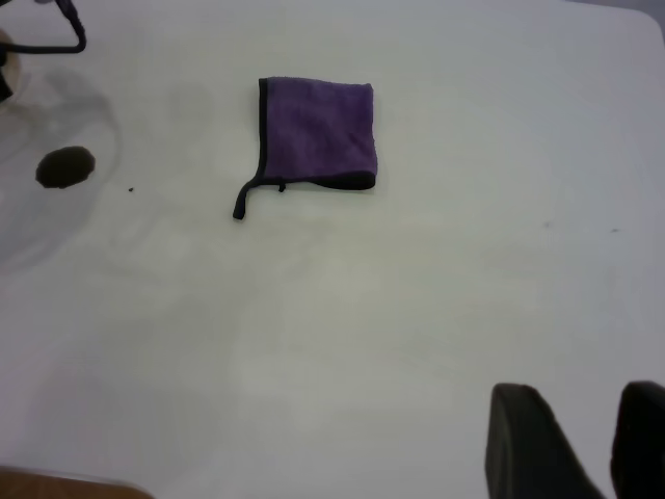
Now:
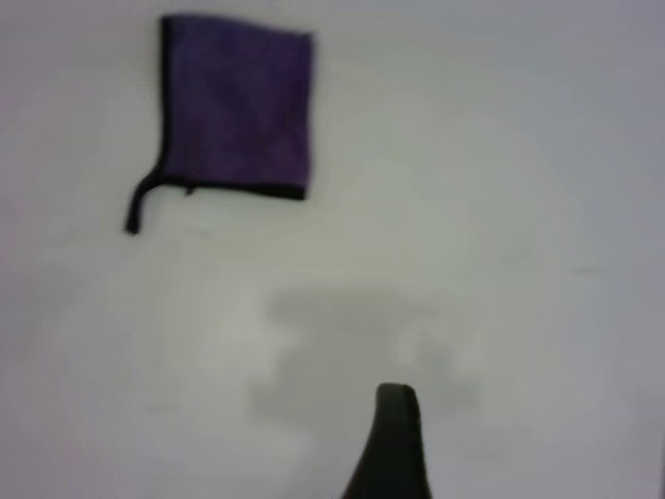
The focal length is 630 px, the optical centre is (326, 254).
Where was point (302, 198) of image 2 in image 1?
[371, 186]
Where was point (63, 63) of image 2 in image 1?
[188, 116]
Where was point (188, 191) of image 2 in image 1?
[281, 189]
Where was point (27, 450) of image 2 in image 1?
[151, 385]
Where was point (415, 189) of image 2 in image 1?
[463, 179]
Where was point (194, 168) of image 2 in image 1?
[286, 171]
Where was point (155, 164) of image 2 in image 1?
[256, 172]
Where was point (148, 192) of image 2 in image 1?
[251, 190]
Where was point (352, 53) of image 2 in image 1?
[400, 98]
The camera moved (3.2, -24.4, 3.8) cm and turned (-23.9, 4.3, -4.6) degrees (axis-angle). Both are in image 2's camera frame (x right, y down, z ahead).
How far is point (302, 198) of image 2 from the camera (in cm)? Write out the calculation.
Same point in image 1: (371, 186)
Lens distortion: small
Corrected for the turn = (371, 186) rotated by (23.9, -4.3, 4.6) degrees = (344, -107)
Disparity in y = -107 - 198 = -305 px
Pixels from centre = -107 - 254 = -361 px
Depth = (focal length × move down - pixels from centre × move ahead) / disparity = (630 × (-24.4) - (-361) × 3.8) / (-305) = (-15372 - (-1371.8)) / (-305) = -14000.2 / (-305) = 45.9 cm
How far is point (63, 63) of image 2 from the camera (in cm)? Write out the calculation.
Same point in image 1: (188, 116)
Lens distortion: small
Corrected for the turn = (188, 116) rotated by (23.9, -4.3, 4.6) degrees = (127, -232)
Disparity in y = -232 - 63 = -295 px
Pixels from centre = -232 - 254 = -486 px
Depth = (focal length × move down - pixels from centre × move ahead) / disparity = (630 × (-24.4) - (-486) × 3.8) / (-295) = (-15372 - (-1846.8)) / (-295) = -13525.2 / (-295) = 45.8 cm
